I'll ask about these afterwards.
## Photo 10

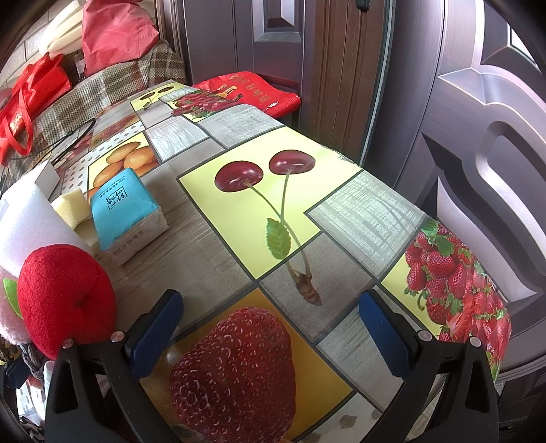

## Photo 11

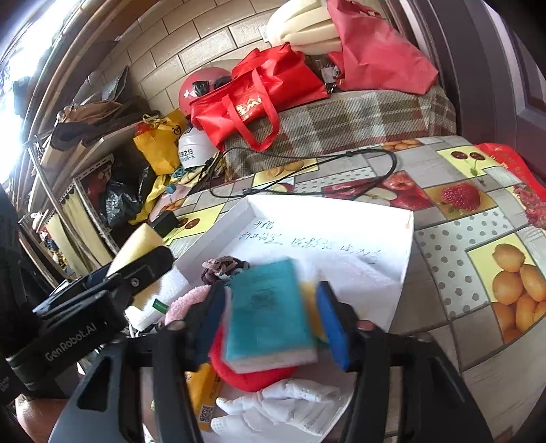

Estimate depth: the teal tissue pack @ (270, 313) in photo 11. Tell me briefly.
Somewhere near 11.2 centimetres.

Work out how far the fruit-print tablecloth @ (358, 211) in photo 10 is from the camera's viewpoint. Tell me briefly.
Around 13.6 centimetres.

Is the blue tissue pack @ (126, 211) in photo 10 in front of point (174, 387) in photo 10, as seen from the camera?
No

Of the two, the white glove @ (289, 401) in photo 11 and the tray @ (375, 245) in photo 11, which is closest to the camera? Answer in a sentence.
That would be the white glove.

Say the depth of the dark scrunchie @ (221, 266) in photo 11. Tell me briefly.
Around 22.9 centimetres.

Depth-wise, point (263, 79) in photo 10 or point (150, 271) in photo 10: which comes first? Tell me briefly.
Looks like point (150, 271) in photo 10.

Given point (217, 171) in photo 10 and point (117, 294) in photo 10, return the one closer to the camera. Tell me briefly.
Point (117, 294) in photo 10.

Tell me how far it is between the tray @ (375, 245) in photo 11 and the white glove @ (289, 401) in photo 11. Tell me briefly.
17.7 centimetres

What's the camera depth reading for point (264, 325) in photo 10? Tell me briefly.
Maybe 9.9 centimetres.

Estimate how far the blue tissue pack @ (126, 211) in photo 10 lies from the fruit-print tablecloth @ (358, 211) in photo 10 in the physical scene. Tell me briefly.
About 15.7 centimetres, straight-line.

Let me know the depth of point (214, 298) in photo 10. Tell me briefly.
10.8 centimetres.

